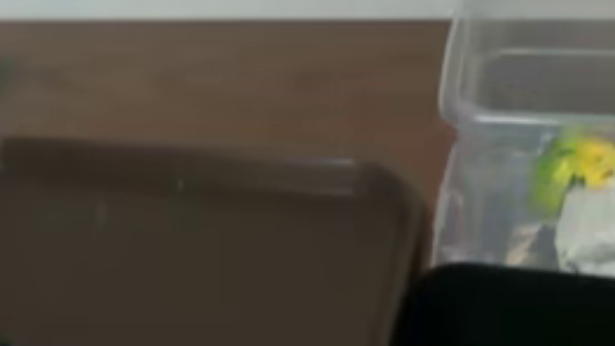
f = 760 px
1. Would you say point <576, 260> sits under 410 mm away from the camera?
yes
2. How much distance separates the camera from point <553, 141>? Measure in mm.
370 mm
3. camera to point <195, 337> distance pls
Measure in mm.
340 mm
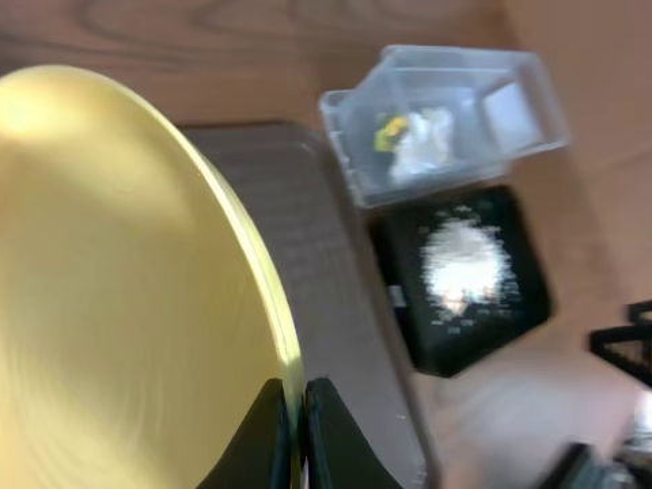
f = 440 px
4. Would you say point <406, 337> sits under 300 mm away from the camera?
no
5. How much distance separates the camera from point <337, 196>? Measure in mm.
469 mm
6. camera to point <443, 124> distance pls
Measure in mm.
536 mm
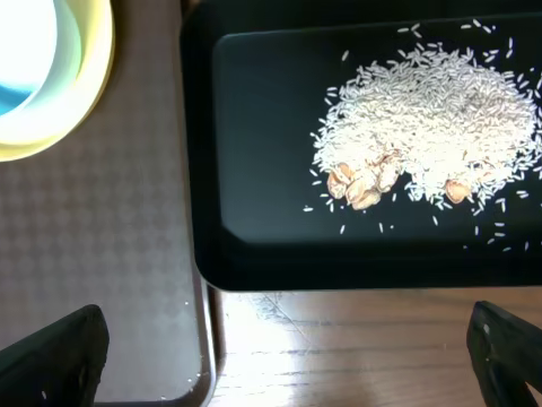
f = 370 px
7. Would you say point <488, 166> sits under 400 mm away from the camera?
yes
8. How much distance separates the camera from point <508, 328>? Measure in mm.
78 mm
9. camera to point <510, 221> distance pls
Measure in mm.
257 mm
